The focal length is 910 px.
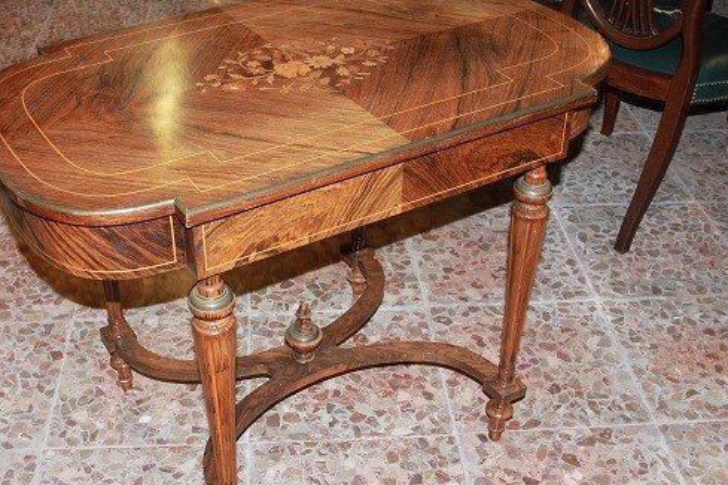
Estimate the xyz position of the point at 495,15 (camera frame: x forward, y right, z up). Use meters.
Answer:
(1.75, 0.25, 0.43)

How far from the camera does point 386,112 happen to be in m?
1.42

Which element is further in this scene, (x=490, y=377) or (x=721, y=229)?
(x=721, y=229)

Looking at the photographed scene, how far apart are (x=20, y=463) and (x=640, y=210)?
162 centimetres

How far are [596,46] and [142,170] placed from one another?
2.77ft

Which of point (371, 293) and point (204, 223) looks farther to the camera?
point (371, 293)

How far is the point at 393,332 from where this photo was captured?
2.19 metres

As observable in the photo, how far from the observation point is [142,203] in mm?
1196

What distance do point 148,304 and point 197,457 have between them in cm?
54

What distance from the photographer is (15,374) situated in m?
2.03

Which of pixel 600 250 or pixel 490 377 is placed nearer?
pixel 490 377

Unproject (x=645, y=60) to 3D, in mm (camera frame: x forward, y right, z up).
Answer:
(2308, 688, 447)

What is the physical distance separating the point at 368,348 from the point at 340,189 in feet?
2.19

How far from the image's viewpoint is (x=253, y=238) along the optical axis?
51.0 inches

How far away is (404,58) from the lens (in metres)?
1.59

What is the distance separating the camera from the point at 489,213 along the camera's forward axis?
2616 millimetres

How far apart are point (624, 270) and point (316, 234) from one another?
1292 mm

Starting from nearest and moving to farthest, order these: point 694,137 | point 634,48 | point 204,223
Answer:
point 204,223, point 634,48, point 694,137

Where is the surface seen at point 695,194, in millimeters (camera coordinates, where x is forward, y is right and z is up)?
(2720, 955, 139)

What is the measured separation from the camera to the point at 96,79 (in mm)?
1501

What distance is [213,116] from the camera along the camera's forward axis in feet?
4.61

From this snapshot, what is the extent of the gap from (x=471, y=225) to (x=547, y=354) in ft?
1.79

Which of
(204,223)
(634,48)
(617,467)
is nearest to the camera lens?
(204,223)
